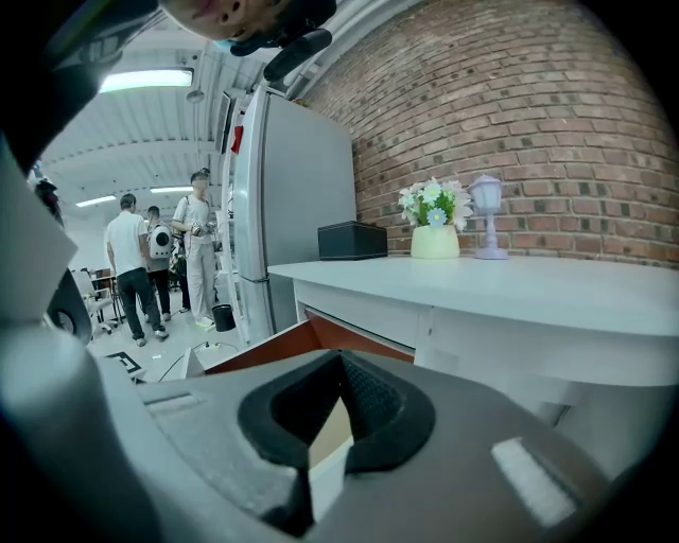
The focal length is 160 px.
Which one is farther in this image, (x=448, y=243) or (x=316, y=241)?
(x=316, y=241)

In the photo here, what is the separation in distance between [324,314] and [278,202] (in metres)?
0.46

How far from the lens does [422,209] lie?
322 mm

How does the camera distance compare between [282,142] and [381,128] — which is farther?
[381,128]

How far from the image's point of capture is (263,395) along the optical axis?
0.05 metres

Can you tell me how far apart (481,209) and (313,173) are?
64.1 cm

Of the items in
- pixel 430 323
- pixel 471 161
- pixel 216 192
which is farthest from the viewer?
pixel 216 192

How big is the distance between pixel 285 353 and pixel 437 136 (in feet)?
3.17

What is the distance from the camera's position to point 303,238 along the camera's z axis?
0.64m

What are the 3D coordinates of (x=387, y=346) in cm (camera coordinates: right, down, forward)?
(6.7, 10.2, 20.2)

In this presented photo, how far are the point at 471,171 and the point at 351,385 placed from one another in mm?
765

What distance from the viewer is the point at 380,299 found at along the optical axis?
203 millimetres

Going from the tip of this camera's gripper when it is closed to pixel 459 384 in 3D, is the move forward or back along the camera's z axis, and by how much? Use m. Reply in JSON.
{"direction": "back", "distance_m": 0.053}

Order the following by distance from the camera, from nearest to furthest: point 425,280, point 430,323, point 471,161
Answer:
1. point 425,280
2. point 430,323
3. point 471,161

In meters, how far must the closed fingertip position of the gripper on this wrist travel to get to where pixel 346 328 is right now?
0.17

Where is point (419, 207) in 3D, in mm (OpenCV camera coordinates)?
(182, -143, 325)

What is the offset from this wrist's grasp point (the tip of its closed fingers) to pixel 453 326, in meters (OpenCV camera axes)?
(0.123, 0.003, 0.032)

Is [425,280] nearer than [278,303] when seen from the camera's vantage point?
Yes

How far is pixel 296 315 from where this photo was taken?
0.63m

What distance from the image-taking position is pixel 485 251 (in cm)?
27.7

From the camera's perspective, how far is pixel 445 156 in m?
0.51

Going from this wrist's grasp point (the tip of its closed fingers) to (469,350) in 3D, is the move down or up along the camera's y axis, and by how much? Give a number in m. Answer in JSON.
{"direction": "down", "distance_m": 0.027}

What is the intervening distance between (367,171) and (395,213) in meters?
0.32

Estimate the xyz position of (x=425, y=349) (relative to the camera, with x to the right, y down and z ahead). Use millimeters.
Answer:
(100, 90, 161)

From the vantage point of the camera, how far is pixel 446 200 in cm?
28.0

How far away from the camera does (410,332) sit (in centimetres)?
17.4

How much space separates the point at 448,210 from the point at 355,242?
217mm
